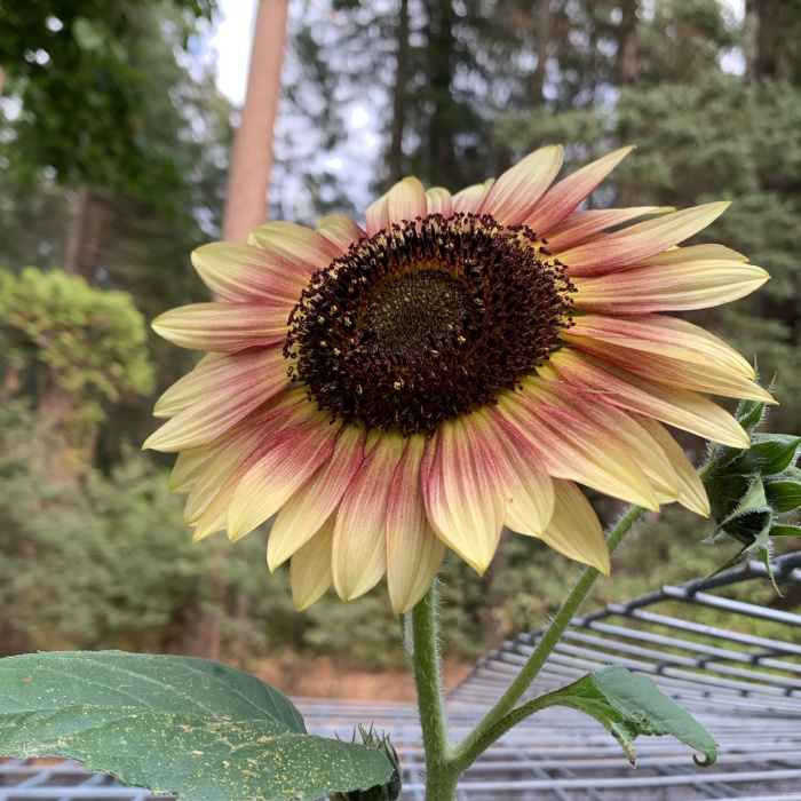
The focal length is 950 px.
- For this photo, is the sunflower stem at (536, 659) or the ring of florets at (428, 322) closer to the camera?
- The sunflower stem
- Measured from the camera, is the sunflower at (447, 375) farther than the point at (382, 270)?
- No
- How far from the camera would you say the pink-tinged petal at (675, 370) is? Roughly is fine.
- 19 centimetres
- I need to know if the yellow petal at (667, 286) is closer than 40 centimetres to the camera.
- Yes
